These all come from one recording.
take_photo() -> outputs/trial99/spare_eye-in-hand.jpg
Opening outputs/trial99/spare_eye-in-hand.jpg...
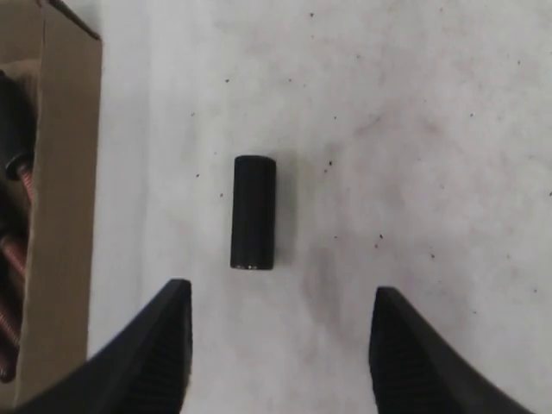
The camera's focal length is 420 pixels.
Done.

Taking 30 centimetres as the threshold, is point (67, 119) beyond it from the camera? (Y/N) N
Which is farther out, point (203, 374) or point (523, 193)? Point (203, 374) is deeper.
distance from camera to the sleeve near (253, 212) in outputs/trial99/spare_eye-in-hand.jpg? The depth is 15.4 centimetres.
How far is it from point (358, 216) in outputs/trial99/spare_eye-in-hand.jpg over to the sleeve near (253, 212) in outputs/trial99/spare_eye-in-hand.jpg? It's about 3.9 centimetres.
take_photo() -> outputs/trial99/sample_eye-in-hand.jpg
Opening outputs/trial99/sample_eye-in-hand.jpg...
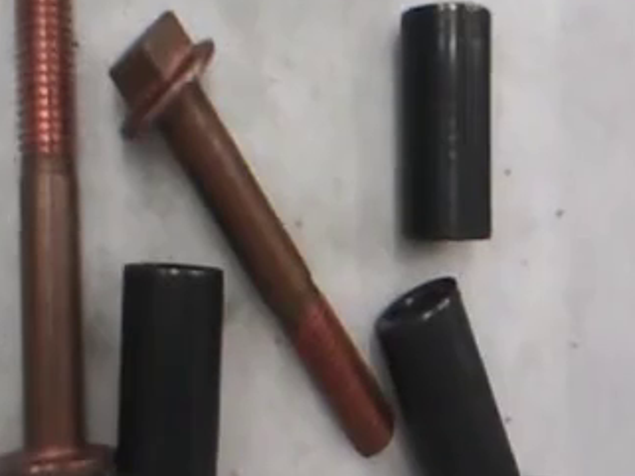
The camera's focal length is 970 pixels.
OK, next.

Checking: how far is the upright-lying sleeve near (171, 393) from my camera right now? Maybe 15.4 centimetres.
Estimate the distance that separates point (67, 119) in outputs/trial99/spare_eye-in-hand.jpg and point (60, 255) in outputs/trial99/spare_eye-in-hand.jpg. 5.6 centimetres
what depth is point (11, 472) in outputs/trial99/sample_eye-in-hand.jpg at Its depth is about 15.4 centimetres.
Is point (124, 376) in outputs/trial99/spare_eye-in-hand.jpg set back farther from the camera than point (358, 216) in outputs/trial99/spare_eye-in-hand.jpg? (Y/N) N
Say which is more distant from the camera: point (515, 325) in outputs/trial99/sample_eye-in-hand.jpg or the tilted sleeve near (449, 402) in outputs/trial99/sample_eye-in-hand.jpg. Point (515, 325) in outputs/trial99/sample_eye-in-hand.jpg, I'd say.
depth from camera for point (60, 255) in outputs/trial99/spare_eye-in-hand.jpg I'd estimate 17.2 centimetres.
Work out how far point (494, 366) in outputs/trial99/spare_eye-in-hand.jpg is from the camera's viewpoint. Its depth is about 14.2 centimetres.
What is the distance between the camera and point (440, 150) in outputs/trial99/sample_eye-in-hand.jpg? Roughly 16.8 centimetres.
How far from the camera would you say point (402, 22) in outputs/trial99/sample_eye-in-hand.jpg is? Its depth is about 17.2 centimetres.
